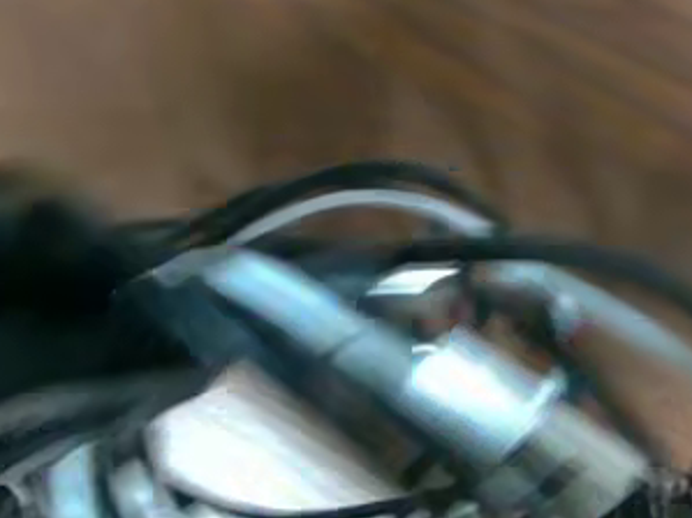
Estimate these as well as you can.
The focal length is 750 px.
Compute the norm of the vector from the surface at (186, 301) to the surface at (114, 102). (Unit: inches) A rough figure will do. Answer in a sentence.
The distance of the surface at (186, 301) from the surface at (114, 102) is about 8 inches.
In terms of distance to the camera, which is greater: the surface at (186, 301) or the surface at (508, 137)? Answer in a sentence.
As for the surface at (186, 301) and the surface at (508, 137), the farther away is the surface at (508, 137).
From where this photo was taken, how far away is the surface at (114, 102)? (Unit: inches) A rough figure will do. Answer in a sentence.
By my estimate, the surface at (114, 102) is 11 inches from the camera.
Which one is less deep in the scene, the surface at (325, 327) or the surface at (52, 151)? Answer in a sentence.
Comparing how far the surface at (325, 327) and the surface at (52, 151) are from the camera, the nearer is the surface at (325, 327).
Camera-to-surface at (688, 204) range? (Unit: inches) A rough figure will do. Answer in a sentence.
The distance from the camera to the surface at (688, 204) comes out to 10 inches.
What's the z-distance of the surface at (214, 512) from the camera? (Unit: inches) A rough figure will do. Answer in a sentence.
The surface at (214, 512) sits 10 inches from the camera.
